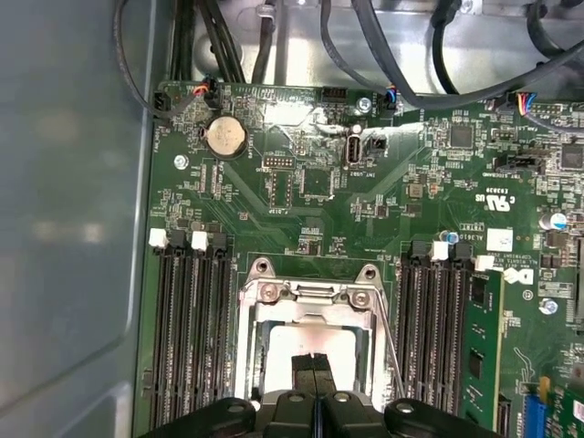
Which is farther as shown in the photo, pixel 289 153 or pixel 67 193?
pixel 289 153

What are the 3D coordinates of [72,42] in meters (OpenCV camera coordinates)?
(-0.077, -0.064, 0.127)

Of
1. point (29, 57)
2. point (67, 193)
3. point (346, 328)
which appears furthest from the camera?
point (346, 328)

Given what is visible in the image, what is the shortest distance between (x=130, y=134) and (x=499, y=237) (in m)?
0.192

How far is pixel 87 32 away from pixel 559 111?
0.736 feet

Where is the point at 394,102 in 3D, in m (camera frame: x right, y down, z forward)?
(0.050, -0.057, 0.172)

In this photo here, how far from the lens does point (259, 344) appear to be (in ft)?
0.601

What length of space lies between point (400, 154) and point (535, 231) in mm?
80

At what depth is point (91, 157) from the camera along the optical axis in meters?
0.143

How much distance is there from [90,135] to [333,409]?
132mm

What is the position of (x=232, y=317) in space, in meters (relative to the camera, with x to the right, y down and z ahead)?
(-0.030, 0.049, 0.187)

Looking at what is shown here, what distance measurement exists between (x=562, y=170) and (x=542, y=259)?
0.048 metres

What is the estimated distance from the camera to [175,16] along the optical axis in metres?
0.209

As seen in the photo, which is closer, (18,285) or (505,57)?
(18,285)

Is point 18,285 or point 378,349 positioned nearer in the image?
point 18,285

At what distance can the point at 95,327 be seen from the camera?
0.498 feet

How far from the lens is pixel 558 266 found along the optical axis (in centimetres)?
18.4

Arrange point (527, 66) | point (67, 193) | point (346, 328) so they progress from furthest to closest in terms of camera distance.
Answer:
point (527, 66) → point (346, 328) → point (67, 193)

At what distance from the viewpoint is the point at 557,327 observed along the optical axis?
18.4 centimetres

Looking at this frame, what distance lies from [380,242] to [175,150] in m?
0.118

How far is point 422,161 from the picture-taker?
0.618 ft

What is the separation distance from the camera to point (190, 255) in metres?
0.184

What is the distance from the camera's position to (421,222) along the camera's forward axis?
0.187 meters
